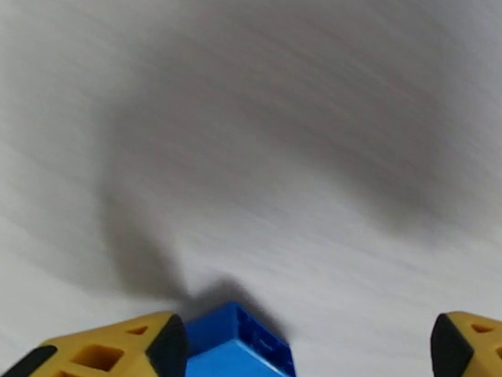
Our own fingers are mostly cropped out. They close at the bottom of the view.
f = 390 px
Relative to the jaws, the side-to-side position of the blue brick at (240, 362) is 18 mm to the left.
